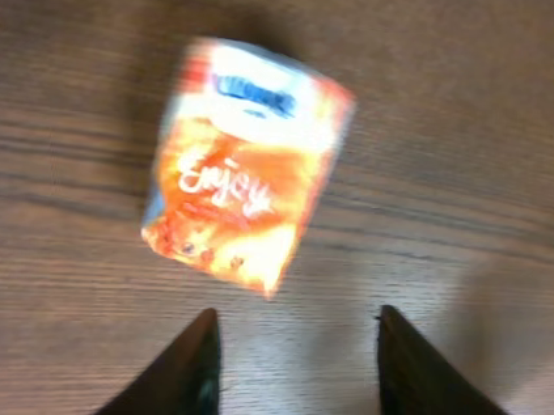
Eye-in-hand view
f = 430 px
how far the red packet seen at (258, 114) from gripper fingers
In centimeters, please. Just the number.
7.4
